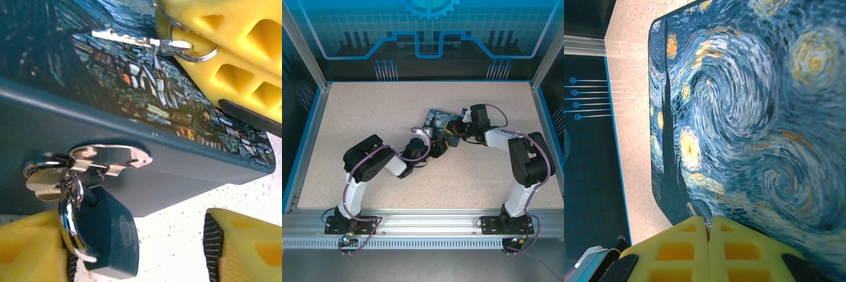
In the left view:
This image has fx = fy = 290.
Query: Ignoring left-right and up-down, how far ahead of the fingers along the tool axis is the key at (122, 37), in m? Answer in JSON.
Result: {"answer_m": 0.011}
